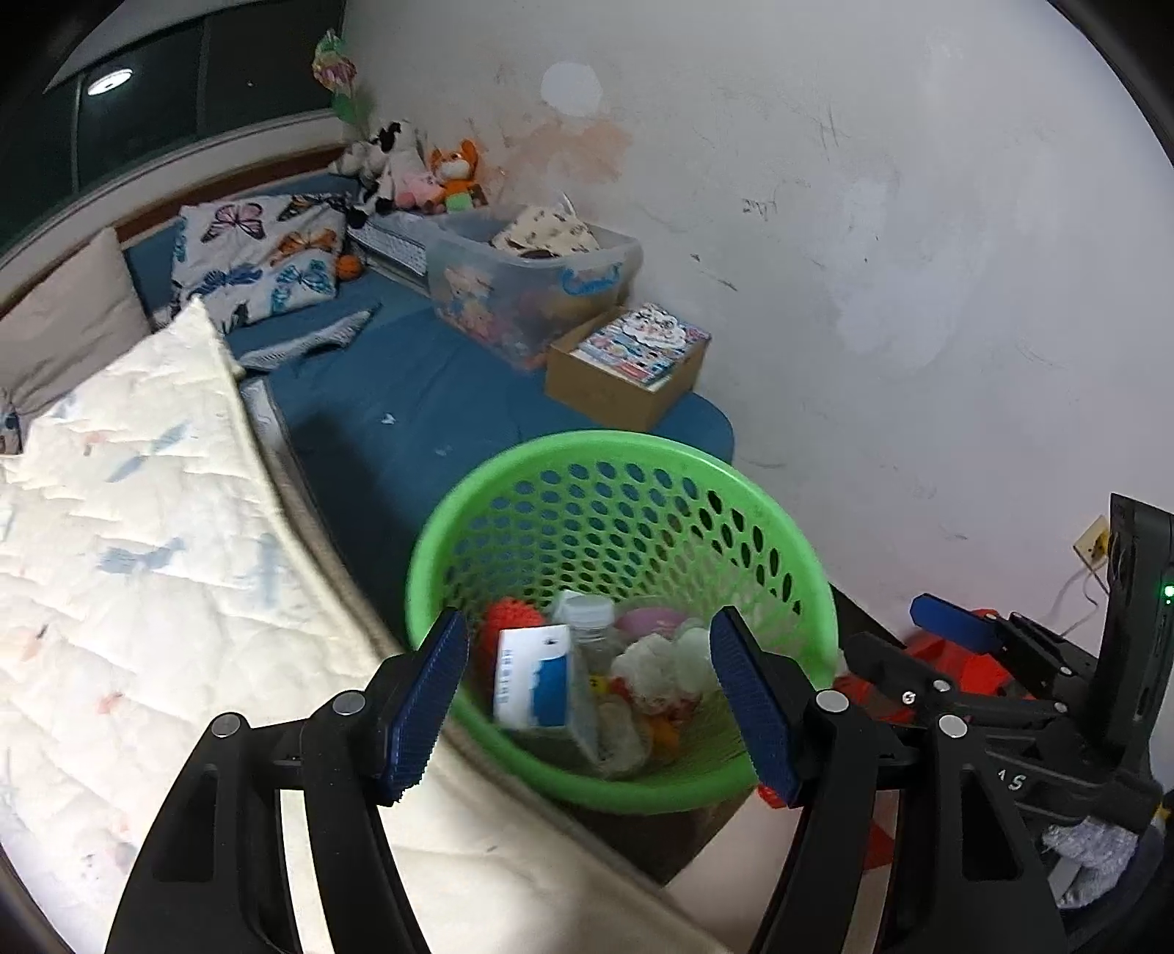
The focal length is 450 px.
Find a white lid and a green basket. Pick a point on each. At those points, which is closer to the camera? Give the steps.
White lid: pixel (580, 610), depth ~ 33.8 cm
Green basket: pixel (621, 514), depth ~ 39.4 cm
Depths: 33.8 < 39.4
Closer: white lid
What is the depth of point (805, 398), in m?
0.774
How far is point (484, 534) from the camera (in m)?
0.319
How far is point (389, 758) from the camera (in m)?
0.063
